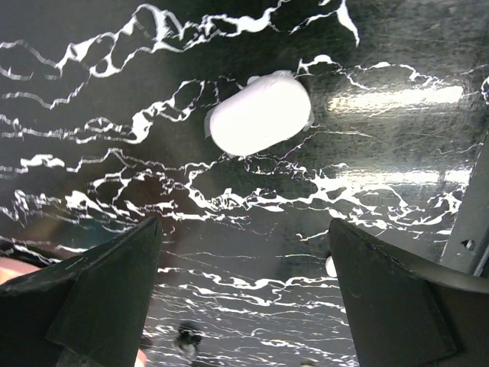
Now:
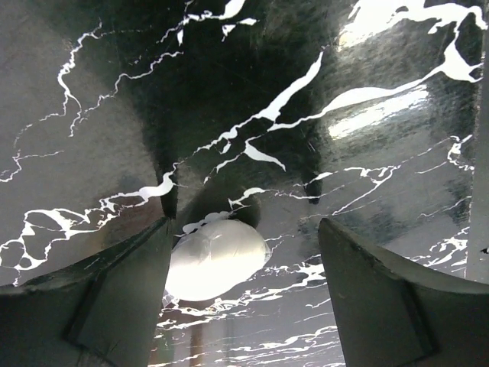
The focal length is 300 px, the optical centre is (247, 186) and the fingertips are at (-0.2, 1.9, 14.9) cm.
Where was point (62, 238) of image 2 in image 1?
[148, 49]
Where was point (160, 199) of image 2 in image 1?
[250, 36]
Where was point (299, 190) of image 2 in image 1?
[357, 74]
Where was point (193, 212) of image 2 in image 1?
[267, 63]
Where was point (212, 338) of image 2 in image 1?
[194, 247]
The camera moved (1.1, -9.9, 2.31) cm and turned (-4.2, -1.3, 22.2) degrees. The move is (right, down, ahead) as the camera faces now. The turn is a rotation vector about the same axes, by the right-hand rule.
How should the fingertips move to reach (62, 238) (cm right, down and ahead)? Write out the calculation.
Same point in image 1: (148, 49)
Lens distortion: small
With the camera's turn undone = (148, 49) rotated by (4.2, 1.3, -22.2) degrees = (103, 72)
Disparity in y = 72 - 238 = -166 px
Pixels from centre = 72 - 186 = -114 px
Depth = (focal length * move down - pixels from centre * move ahead) / disparity = (300 * (-9.9) - (-114) * 2.31) / (-166) = (-2970 - (-263.34)) / (-166) = -2706.66 / (-166) = 16.3 cm
Right of the camera: about -10.2 cm
Down from the camera: about 2.9 cm
Offset = (right, down, depth) - fingertips = (-10.2, 2.9, 16.3) - (-0.2, 1.9, 14.9) = (-10.0, 1.0, 1.4) cm
Between the fingers? no
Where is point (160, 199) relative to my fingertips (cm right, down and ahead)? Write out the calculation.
Same point in image 1: (250, 36)
Lens distortion: small
With the camera's turn undone = (250, 36) rotated by (4.2, 1.3, -22.2) degrees = (193, 17)
Disparity in y = 17 - 199 = -182 px
Pixels from centre = 17 - 186 = -169 px
Depth = (focal length * move down - pixels from centre * move ahead) / disparity = (300 * (-9.9) - (-169) * 2.31) / (-182) = (-2970 - (-390.39)) / (-182) = -2579.61 / (-182) = 14.2 cm
Right of the camera = (x - centre x) * depth / focal length = (160 - 247) * 14.2 / 300 = -4.1 cm
Down from the camera = (y - centre y) * depth / focal length = (199 - 186) * 14.2 / 300 = 0.6 cm
Offset = (right, down, depth) - fingertips = (-4.1, 0.6, 14.2) - (-0.2, 1.9, 14.9) = (-3.9, -1.3, -0.7) cm
Between the fingers? maybe
